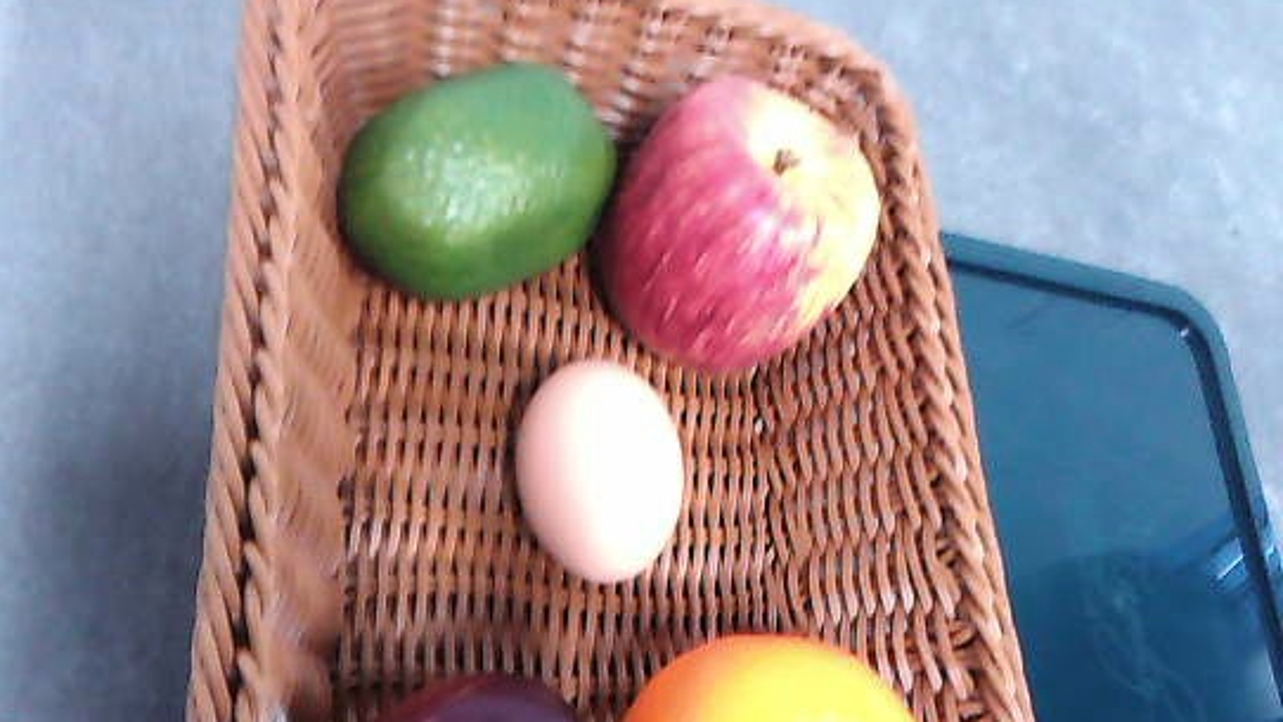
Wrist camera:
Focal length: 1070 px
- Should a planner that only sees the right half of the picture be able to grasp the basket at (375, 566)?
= no
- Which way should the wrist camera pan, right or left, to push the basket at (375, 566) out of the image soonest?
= right
